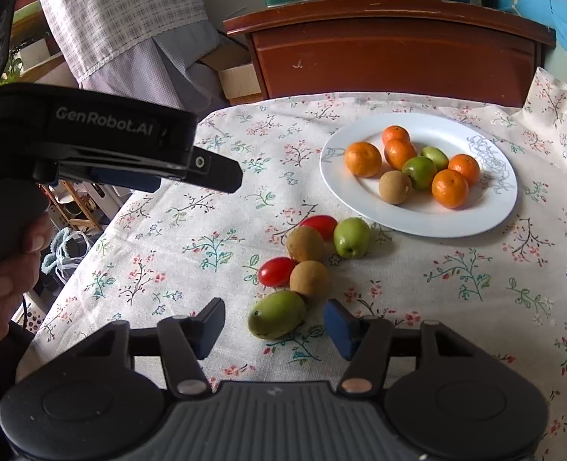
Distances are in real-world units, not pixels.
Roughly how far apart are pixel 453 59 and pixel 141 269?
46.2cm

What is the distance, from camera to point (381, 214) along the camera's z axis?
209mm

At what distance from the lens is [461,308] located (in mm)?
152

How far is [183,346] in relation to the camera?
0.242ft

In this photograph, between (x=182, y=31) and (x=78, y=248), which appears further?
(x=78, y=248)

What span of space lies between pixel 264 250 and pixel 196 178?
109mm

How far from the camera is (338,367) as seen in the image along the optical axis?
148 mm

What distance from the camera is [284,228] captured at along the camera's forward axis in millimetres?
241

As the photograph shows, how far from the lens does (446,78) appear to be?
1.008ft

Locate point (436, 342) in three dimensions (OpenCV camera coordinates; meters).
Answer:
(0.046, 0.033, 0.071)

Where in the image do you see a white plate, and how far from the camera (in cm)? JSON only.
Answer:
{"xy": [500, 210], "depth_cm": 18.3}

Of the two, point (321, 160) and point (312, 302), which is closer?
point (312, 302)

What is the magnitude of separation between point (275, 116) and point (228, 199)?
18.6 centimetres

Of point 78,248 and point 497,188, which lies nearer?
point 497,188

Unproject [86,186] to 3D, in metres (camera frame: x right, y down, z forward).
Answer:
(-0.604, -0.142, 0.702)

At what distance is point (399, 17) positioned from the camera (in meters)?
0.26

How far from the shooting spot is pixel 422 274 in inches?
6.99

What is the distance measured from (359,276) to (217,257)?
11.7 centimetres
